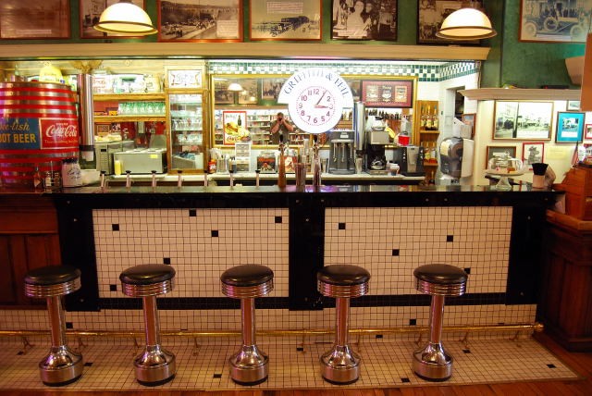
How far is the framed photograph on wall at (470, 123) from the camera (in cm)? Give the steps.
Edge pixels: (469, 113), (469, 138)
True span ≈ 34.8 cm
Span in the image = 138 - 113 = 25 px
Focal length ≈ 490 px
Depth = focal length · true span / span in the image = 490 · 34.8 / 25 = 682.1 cm
